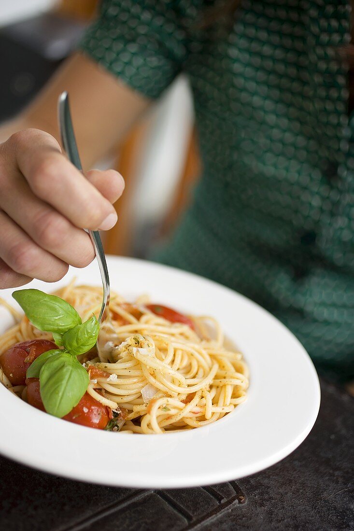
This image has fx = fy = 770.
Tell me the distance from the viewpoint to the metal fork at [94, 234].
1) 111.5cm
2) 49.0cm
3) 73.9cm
2
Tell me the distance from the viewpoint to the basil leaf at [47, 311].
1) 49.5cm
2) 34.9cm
1
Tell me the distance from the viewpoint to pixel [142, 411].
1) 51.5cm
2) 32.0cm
1
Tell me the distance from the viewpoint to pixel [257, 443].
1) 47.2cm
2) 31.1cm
1
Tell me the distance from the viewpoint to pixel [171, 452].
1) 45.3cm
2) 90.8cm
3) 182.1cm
1
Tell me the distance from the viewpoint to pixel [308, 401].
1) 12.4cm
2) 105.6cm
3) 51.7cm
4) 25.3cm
3
